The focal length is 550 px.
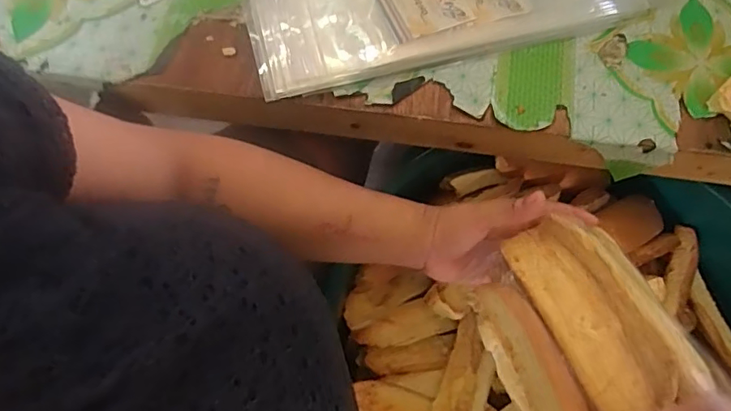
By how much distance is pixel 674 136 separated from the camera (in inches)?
16.67

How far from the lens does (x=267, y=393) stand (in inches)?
9.06

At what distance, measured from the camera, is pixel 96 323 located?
0.644ft

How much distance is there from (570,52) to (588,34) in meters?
0.026

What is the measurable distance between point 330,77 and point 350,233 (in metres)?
0.131

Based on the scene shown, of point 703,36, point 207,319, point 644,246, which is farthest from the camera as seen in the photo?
point 644,246

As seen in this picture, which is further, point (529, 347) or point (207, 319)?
point (529, 347)

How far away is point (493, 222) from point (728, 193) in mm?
266

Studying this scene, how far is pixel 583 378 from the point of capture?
0.342 m

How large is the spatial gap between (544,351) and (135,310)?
0.842 feet

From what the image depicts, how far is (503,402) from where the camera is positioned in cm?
51.7

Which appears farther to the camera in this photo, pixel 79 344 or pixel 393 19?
pixel 393 19

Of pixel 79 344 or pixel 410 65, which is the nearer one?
pixel 79 344

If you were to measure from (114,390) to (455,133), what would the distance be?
33.6cm

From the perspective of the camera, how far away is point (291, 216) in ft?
1.290

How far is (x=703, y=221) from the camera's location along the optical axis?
54.7cm

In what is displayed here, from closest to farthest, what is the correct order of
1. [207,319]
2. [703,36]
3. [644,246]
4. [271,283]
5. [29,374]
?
[29,374] → [207,319] → [271,283] → [703,36] → [644,246]

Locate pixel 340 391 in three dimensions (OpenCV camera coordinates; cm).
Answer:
(-1.0, 8.5, 26.6)

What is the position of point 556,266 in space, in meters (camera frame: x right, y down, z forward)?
(0.138, 0.043, 0.387)

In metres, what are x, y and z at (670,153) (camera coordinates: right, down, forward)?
(0.252, -0.042, 0.427)

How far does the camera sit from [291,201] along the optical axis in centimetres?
39.2

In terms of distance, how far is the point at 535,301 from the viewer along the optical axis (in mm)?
380
